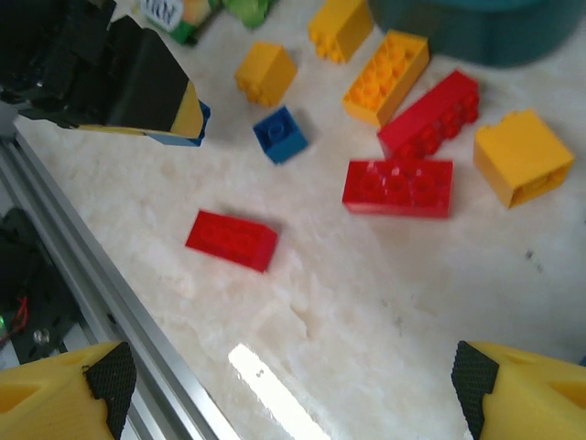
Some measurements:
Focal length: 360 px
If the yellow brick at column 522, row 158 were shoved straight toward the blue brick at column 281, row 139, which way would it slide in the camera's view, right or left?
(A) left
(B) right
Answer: A
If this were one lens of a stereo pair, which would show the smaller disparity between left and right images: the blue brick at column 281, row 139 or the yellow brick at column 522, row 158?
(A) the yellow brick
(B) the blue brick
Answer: B
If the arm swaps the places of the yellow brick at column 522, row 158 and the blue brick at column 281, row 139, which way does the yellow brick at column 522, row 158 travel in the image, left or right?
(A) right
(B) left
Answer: B
